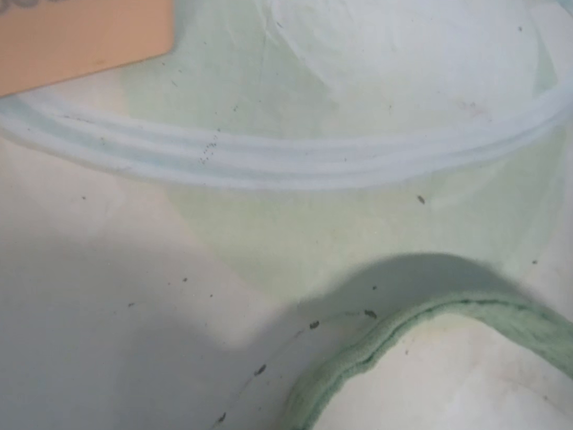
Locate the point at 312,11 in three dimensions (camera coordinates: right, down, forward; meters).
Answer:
(0.010, -0.075, 0.147)

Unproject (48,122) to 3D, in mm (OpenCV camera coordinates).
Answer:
(-72, -26, 105)

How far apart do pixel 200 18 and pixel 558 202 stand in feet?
0.535

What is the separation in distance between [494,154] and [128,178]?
0.145m

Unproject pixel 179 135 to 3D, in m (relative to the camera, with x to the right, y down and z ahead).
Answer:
(-0.036, -0.024, 0.116)

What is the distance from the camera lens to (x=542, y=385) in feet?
0.421

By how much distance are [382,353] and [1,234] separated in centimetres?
11.5

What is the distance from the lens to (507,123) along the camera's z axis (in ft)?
0.534

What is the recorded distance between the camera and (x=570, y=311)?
0.144 metres

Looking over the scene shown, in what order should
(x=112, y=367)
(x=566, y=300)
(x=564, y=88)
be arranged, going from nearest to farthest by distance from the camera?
1. (x=112, y=367)
2. (x=566, y=300)
3. (x=564, y=88)

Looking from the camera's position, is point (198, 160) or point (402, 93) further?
point (402, 93)

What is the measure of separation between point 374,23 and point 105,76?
0.108m

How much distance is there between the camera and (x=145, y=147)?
11.2cm

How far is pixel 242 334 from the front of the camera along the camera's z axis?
0.343ft

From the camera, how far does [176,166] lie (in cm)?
11.3

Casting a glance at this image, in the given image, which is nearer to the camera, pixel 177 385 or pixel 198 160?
pixel 177 385

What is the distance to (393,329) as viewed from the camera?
11.2cm

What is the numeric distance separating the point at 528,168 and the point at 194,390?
159 millimetres

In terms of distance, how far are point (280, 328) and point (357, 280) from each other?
0.031 m

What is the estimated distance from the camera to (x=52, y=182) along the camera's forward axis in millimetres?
101

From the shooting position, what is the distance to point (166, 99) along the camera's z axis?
0.388 ft

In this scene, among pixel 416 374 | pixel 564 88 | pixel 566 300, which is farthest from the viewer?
pixel 564 88

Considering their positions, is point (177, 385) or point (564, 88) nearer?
point (177, 385)
